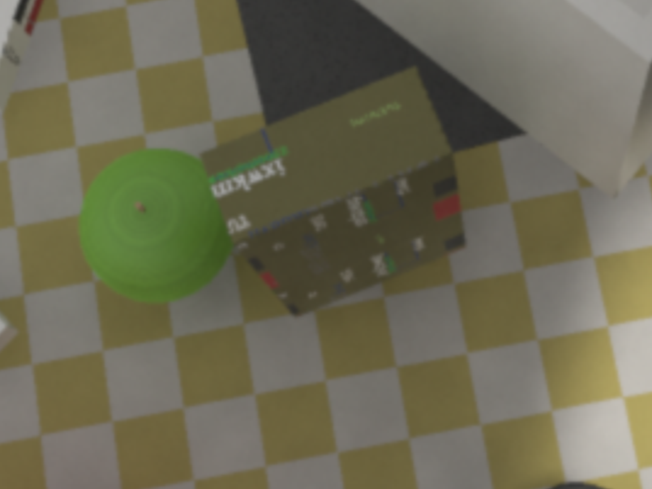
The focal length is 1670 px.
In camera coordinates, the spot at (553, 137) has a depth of seventy-seven centimetres.
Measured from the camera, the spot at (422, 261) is seventy-nine centimetres away.
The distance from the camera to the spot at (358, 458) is seventy-eight centimetres.
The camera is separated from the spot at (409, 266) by seventy-nine centimetres.
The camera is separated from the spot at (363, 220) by sixty-six centimetres.
